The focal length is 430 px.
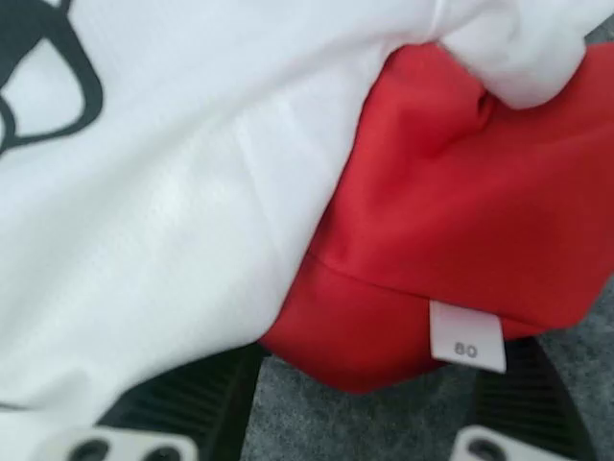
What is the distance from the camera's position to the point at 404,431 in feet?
0.425

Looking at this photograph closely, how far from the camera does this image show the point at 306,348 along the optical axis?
9.6 centimetres

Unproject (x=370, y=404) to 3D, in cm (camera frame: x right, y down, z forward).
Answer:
(1.7, 5.2, 13.1)

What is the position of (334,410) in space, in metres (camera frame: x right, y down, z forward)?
(0.006, 0.054, 0.131)

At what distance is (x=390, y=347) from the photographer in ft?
0.310

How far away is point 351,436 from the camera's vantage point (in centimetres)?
13.0

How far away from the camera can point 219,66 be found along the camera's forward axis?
0.086 meters

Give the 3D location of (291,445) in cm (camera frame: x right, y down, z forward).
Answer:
(-0.7, 6.4, 13.0)

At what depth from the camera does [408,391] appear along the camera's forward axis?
0.429 feet

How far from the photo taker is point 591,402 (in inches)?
5.07

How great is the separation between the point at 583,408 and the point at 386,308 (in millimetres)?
82

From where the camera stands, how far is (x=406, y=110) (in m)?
0.086

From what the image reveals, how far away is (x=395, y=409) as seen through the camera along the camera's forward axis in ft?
0.427
